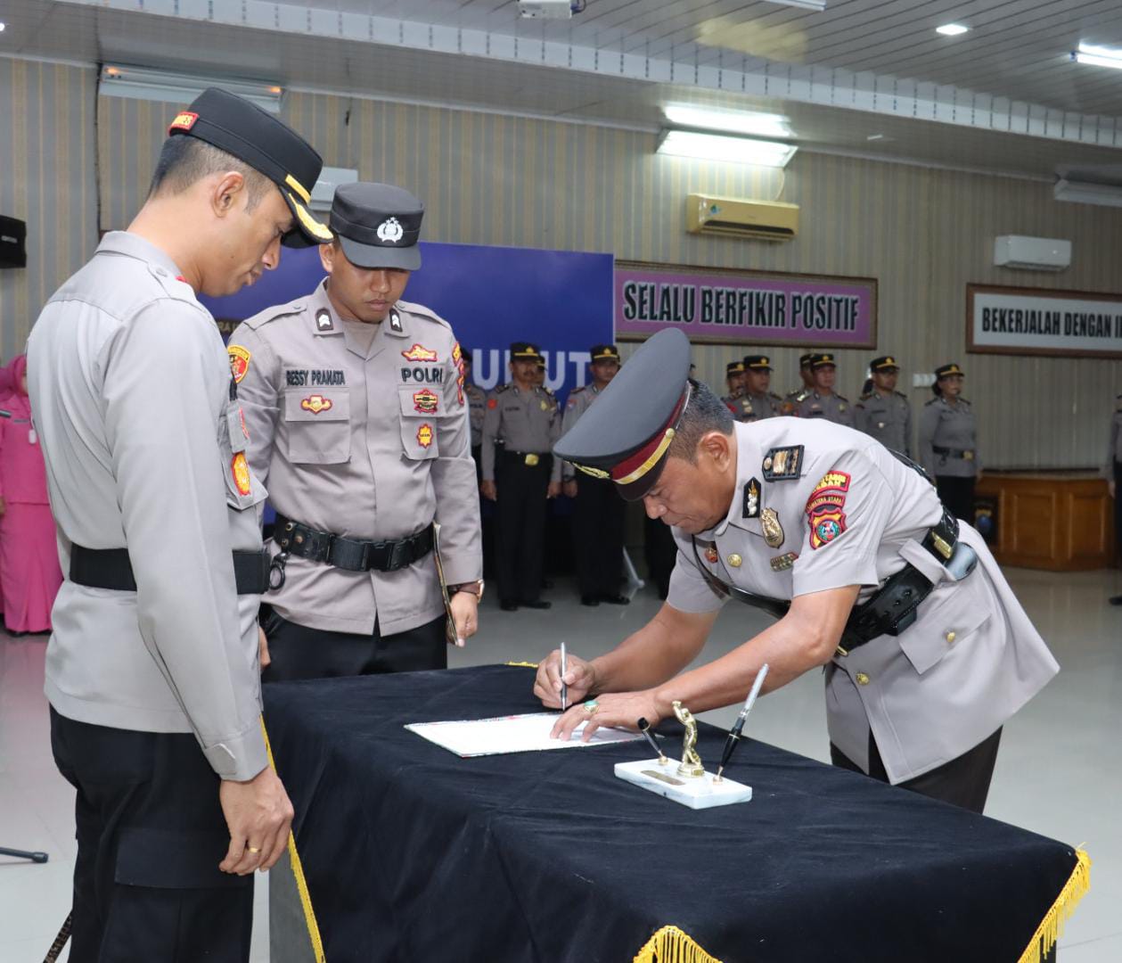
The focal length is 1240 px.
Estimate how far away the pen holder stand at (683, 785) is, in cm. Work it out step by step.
Edge pixels: (620, 763), (740, 803)
True size across the line of sight ≈ 16.6 cm
Size in the image = √((740 - 620)² + (803 - 763)²) = 126 px
Distance from the camera = focal length · true size / size in the image = 1240 · 16.6 / 126 = 163.4 cm
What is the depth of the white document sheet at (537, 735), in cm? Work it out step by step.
Edge pixels: (405, 727), (641, 735)
True size across the line of sight ≈ 36.5 cm
Size in the image = √((641 - 405)² + (735 - 727)²) = 236 px
Distance from the camera = focal length · true size / size in the image = 1240 · 36.5 / 236 = 191.8 cm
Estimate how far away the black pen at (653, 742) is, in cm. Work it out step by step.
Edge pixels: (640, 718), (664, 765)
True size across the line of sight ≈ 7.8 cm
Size in the image = √((664 - 640)² + (765 - 718)²) = 53 px
Distance from the camera = focal length · true size / size in the image = 1240 · 7.8 / 53 = 182.5 cm
